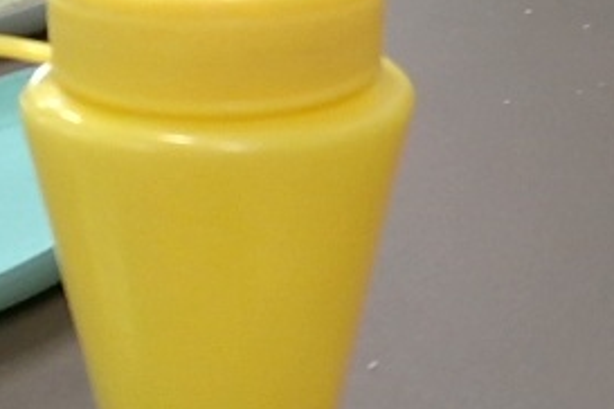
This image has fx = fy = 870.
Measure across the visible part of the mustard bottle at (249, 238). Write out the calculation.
Physical span ≈ 3.4 cm
Edge pixels: (46, 199), (368, 262)
Apparent span = √((368 - 46)² + (262 - 199)²) = 328 px
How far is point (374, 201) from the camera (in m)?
0.09
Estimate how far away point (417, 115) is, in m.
0.36
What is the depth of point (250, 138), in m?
0.08
